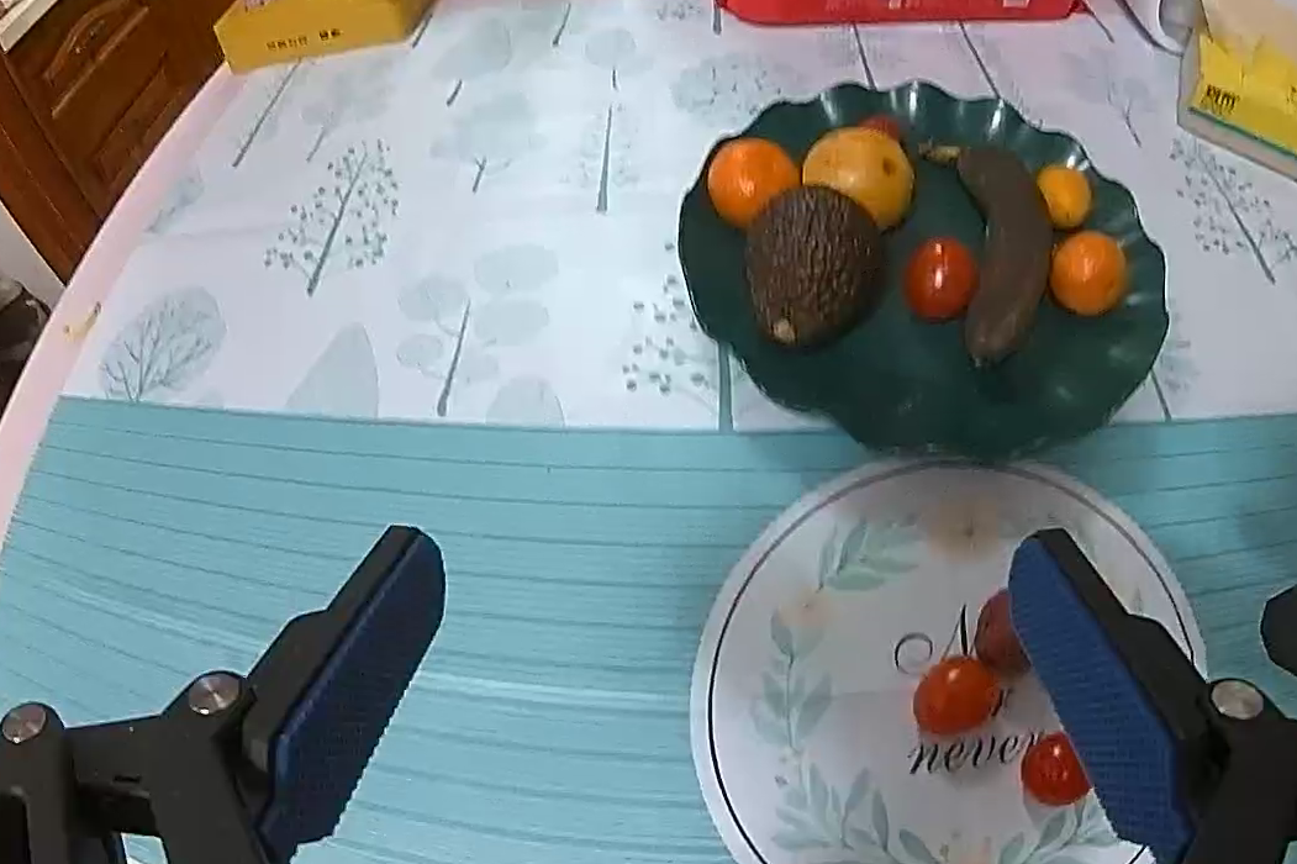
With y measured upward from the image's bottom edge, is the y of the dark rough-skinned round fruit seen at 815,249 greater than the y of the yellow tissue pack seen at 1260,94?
no
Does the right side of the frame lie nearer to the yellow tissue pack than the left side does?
yes
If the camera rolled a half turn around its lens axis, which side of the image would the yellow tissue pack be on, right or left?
left
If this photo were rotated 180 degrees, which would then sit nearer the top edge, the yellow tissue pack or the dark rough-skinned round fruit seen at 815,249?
the dark rough-skinned round fruit
